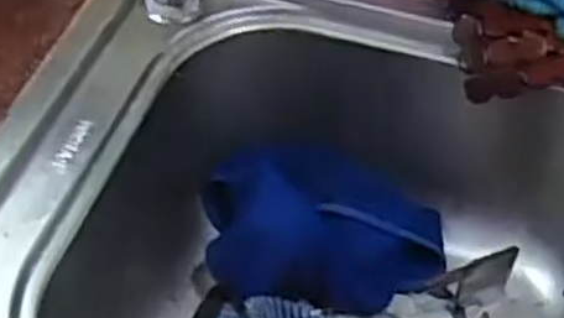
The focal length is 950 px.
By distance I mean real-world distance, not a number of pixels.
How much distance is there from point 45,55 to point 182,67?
0.276 ft

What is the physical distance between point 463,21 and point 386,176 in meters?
0.127

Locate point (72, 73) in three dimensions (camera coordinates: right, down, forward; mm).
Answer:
(-123, -50, 573)

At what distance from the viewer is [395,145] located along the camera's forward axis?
65.4cm

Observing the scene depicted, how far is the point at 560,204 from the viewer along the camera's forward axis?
0.628m

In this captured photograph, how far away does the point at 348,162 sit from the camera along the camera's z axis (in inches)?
26.34

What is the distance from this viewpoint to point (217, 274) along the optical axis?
0.636 m

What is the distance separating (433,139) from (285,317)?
0.515ft

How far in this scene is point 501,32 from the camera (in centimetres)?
59.3

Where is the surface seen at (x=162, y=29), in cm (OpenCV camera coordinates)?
(-7.5, -8.1, 60.8)

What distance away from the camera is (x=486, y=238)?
2.172 ft

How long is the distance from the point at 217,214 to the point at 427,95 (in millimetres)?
175

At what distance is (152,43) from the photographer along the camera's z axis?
603 mm

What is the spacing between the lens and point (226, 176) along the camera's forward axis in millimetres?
672

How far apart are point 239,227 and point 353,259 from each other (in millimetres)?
82

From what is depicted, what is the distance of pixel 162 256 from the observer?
65.1cm

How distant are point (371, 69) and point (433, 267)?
0.147 meters

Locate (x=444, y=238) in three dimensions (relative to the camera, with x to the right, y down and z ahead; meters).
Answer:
(0.116, 0.057, 0.675)
